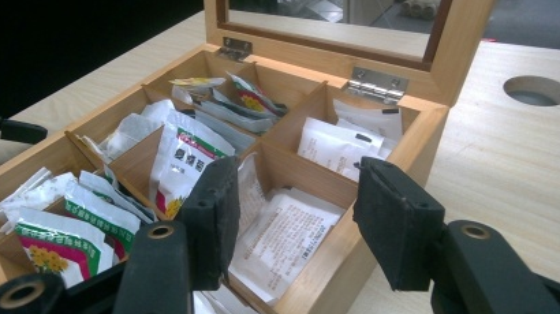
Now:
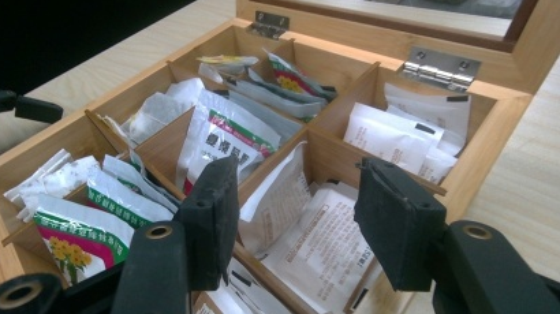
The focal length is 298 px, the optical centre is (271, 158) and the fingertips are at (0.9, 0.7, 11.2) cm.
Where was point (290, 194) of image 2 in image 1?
[246, 199]
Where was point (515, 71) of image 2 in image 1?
[434, 87]
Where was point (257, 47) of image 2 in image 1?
[224, 69]
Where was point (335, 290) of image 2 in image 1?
[282, 280]
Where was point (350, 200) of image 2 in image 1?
[301, 202]
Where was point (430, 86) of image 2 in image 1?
[370, 101]
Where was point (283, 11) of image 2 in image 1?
[246, 37]
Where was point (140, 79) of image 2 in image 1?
[117, 101]
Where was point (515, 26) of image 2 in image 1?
[430, 50]
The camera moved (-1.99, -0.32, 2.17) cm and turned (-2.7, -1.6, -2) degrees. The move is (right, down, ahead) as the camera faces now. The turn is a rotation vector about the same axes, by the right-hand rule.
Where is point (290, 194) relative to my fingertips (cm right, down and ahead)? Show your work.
Match in image 1: (246, 199)
Lens distortion: small
Corrected for the turn = (246, 199) rotated by (2.7, 1.6, 2) degrees = (253, 184)
Parallax in x = 253 - 290 = -37 px
Pixels from centre = 253 - 271 = -18 px
Depth = (focal length * move right - pixels from centre * move ahead) / parallax = (298 * (-1.99) - (-18) * 2.17) / (-37) = (-593.02 - (-39.06)) / (-37) = -553.96 / (-37) = 15.0 cm
Right of the camera = (x - centre x) * depth / focal length = (290 - 271) * 15.0 / 298 = 1.0 cm
Down from the camera = (y - centre y) * depth / focal length = (194 - 158) * 15.0 / 298 = 1.8 cm
From the fingertips = (right, down, depth) - fingertips = (1.0, 1.8, 15.0) - (0.9, 0.7, 11.2) = (0.1, 1.1, 3.8) cm
Between the fingers? no
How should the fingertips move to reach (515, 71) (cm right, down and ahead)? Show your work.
Match in image 1: (434, 87)
Lens distortion: small
Corrected for the turn = (434, 87) rotated by (2.7, 1.6, 2) degrees = (450, 77)
Parallax in x = 450 - 515 = -65 px
Pixels from centre = 450 - 271 = 179 px
Depth = (focal length * move right - pixels from centre * move ahead) / parallax = (298 * (-1.99) - 179 * 2.17) / (-65) = (-593.02 - 388.43) / (-65) = -981.45 / (-65) = 15.1 cm
Right of the camera = (x - centre x) * depth / focal length = (515 - 271) * 15.1 / 298 = 12.4 cm
Down from the camera = (y - centre y) * depth / focal length = (71 - 158) * 15.1 / 298 = -4.4 cm
From the fingertips = (right, down, depth) - fingertips = (12.4, -4.4, 15.1) - (0.9, 0.7, 11.2) = (11.5, -5.1, 3.9) cm
Between the fingers? no
